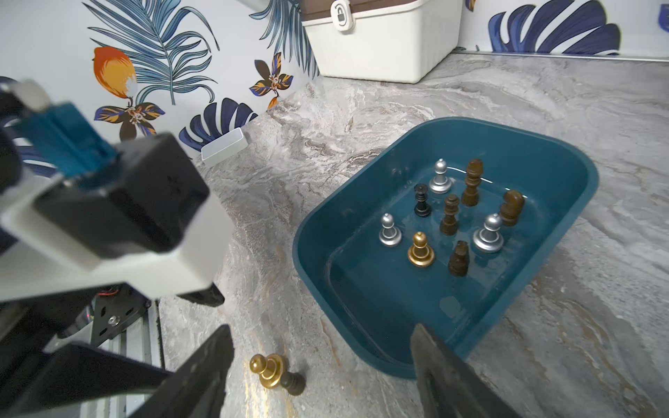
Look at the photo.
distance camera pixel (253, 61)
A) 1.042m
B) 0.646m
B)
Report the point-to-point distance between the white case at (380, 47) and pixel (373, 215).
A) 0.191m
B) 0.362m
B)
closest to cam between pixel (188, 224) and the white case at (380, 47)?
A) the white case at (380, 47)
B) pixel (188, 224)
B)
closer to camera: pixel (373, 215) or pixel (83, 95)?
A) pixel (373, 215)
B) pixel (83, 95)
A)
I want to know how far pixel (451, 38) is from pixel (253, 61).
A) 0.492m
B) 0.859m
A)
